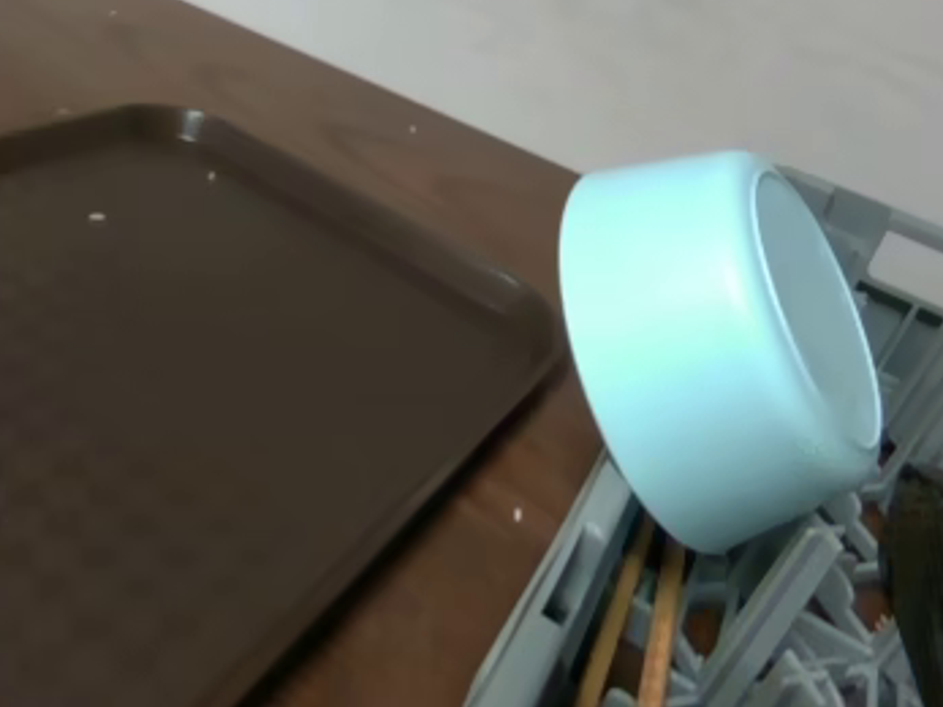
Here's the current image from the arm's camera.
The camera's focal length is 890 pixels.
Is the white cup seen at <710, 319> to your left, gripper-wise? no
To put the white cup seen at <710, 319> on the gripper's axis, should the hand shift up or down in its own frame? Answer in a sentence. In the gripper's frame, pointing straight at the white cup seen at <710, 319> requires the gripper to move down.
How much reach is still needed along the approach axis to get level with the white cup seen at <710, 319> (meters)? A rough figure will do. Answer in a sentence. In the gripper's forward direction, the gap from the tips to the white cup seen at <710, 319> measures 0.11 m.
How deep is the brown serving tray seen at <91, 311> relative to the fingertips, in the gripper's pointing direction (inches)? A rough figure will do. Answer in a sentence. Measured along the approach axis, the fingertips are short of the brown serving tray seen at <91, 311> by 10 in.
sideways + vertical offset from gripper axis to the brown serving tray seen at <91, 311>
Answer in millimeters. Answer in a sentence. Aligning the claw with the brown serving tray seen at <91, 311> in gripper coordinates takes 150 mm left and 121 mm down.
